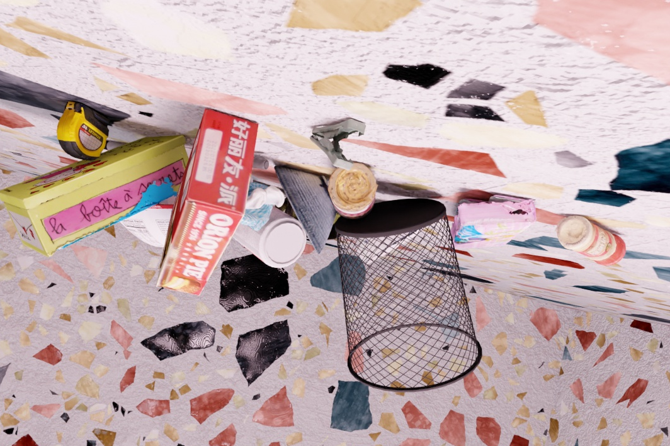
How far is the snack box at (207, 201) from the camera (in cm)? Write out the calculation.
Edges: (235, 116), (184, 292)
True size: about 20.8 cm
Apparent size = sqrt((235 - 184)^2 + (292 - 116)^2) = 183 px
Focal length: about 580 px
Distance from the camera = focal length * true size / apparent size = 580 * 20.8 / 183 = 65.9 cm
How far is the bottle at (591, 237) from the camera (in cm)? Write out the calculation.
Edges: (557, 224), (624, 255)
True size: about 8.9 cm
Apparent size = sqrt((624 - 557)^2 + (255 - 224)^2) = 74 px
Distance from the camera = focal length * true size / apparent size = 580 * 8.9 / 74 = 69.8 cm
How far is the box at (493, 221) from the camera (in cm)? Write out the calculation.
Edges: (451, 228), (536, 216)
True size: about 11.2 cm
Apparent size = sqrt((536 - 451)^2 + (228 - 216)^2) = 86 px
Distance from the camera = focal length * true size / apparent size = 580 * 11.2 / 86 = 75.5 cm
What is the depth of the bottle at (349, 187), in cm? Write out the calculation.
Edges: (353, 162), (353, 218)
True size: about 6.9 cm
Apparent size = 218 - 162 = 56 px
Distance from the camera = focal length * true size / apparent size = 580 * 6.9 / 56 = 71.5 cm
